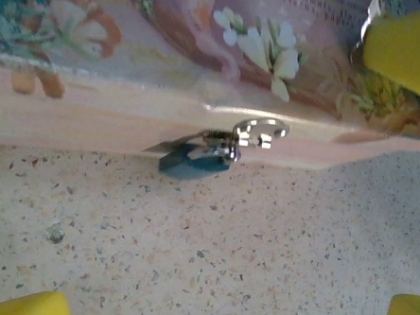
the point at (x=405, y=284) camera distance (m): 0.279
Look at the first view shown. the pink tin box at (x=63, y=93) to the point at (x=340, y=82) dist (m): 0.102
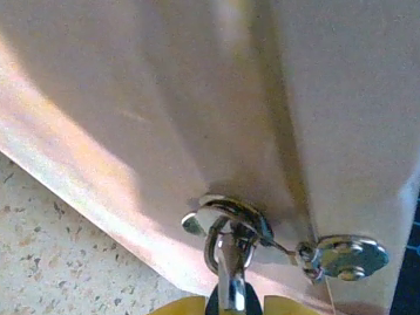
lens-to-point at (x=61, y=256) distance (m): 0.150
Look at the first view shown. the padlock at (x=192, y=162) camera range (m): 0.154
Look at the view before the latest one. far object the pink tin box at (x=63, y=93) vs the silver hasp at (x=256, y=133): silver hasp
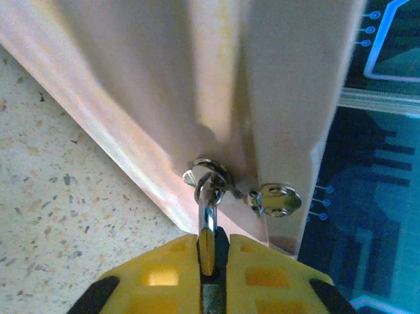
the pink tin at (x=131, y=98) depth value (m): 0.083
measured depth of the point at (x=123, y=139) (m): 0.105
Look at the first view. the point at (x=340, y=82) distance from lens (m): 0.145
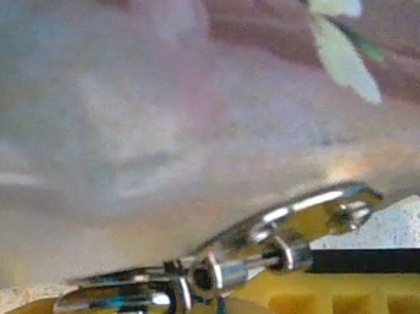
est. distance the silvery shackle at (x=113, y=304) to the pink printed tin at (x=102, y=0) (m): 0.042
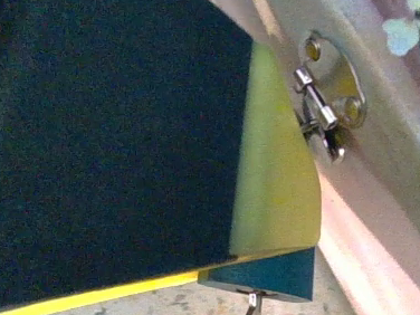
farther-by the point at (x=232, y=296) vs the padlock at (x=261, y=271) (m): 0.073
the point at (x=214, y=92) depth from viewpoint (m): 0.062
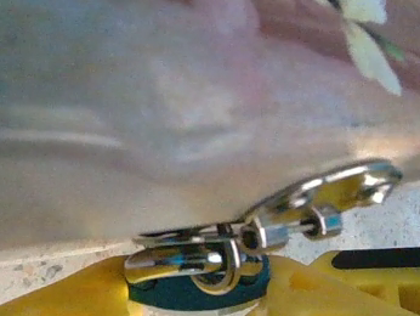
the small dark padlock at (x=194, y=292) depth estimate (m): 0.082
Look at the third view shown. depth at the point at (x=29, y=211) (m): 0.094
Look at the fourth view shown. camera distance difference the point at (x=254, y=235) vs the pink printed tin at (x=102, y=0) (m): 0.020
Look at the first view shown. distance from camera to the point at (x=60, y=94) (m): 0.103
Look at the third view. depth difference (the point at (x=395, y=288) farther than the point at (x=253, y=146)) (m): 0.488
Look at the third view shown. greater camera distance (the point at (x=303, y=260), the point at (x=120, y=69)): point at (x=303, y=260)
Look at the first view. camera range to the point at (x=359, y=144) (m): 0.175
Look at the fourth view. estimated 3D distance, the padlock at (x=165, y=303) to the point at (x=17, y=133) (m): 0.038
